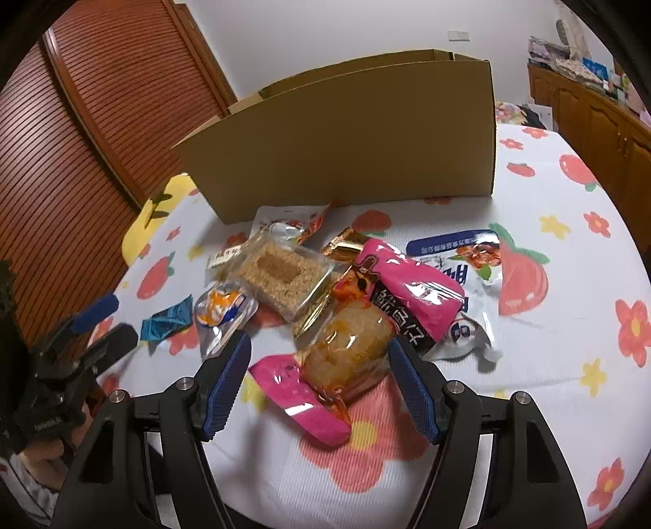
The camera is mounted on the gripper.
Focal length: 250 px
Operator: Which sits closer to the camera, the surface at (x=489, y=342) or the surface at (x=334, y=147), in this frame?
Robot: The surface at (x=489, y=342)
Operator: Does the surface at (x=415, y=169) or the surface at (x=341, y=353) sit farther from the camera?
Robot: The surface at (x=415, y=169)
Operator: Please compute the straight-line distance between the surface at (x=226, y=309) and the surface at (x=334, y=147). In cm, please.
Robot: 15.6 cm
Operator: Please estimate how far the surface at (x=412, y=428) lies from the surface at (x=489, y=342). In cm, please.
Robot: 5.9 cm
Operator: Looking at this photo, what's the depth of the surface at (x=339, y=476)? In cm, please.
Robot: 9.8 cm
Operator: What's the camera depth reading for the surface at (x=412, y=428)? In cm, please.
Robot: 10.3 cm
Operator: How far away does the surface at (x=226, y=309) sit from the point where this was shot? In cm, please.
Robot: 18.5 cm
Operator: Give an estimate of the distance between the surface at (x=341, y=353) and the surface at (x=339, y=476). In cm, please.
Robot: 7.0 cm
